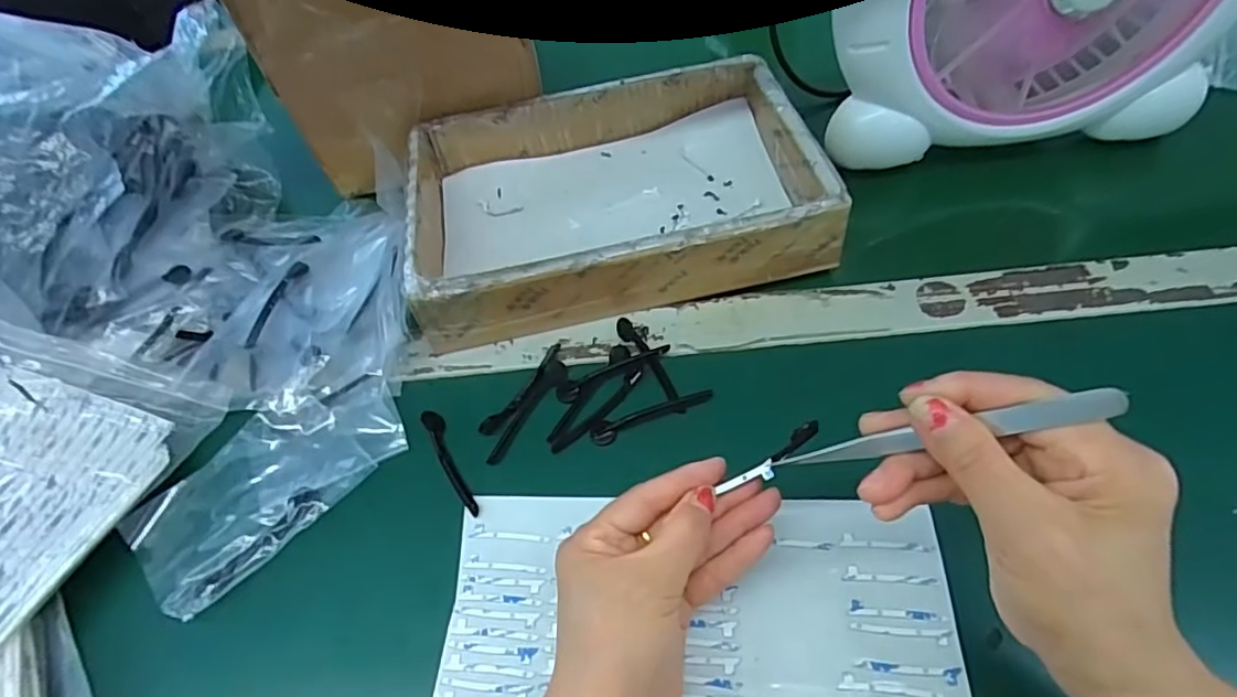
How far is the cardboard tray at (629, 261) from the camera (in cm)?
42.9
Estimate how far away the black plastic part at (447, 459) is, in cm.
36.4
